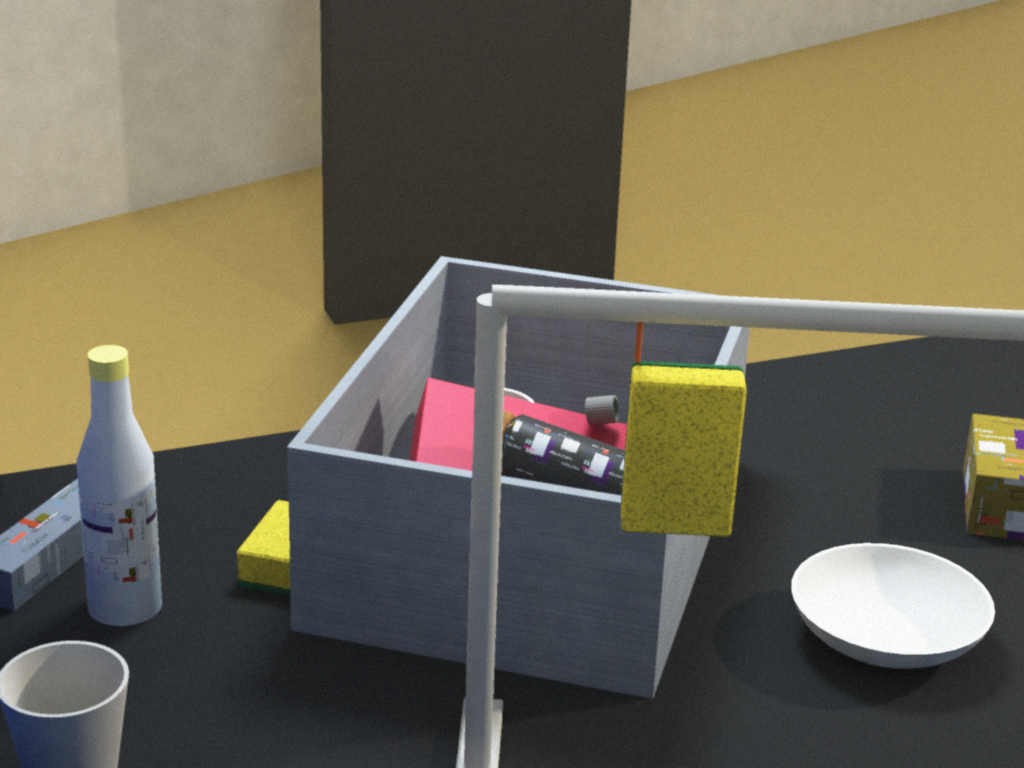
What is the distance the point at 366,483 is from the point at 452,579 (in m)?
0.102

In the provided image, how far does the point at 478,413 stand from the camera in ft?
4.050

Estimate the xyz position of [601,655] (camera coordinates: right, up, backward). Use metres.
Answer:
(0.069, -0.210, -1.464)

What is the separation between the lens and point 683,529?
1240 millimetres

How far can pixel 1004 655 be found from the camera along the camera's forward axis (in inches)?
60.55

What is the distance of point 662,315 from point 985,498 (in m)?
0.611

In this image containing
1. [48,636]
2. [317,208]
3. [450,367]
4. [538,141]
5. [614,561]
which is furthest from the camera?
[317,208]

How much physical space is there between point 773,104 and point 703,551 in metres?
3.662

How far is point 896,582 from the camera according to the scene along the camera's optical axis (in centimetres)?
160.2

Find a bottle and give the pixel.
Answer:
[117, 500]

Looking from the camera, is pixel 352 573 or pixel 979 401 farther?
pixel 979 401

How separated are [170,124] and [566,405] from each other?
266.8 centimetres

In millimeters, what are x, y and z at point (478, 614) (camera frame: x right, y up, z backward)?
(-23, -159, -1303)

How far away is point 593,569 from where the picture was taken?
4.698ft

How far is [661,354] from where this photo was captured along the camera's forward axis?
69.92 inches

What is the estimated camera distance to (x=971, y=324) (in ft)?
3.901

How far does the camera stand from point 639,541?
1410 millimetres

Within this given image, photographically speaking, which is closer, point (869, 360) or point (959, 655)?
point (959, 655)

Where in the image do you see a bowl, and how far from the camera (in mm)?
[892,605], 1591 mm
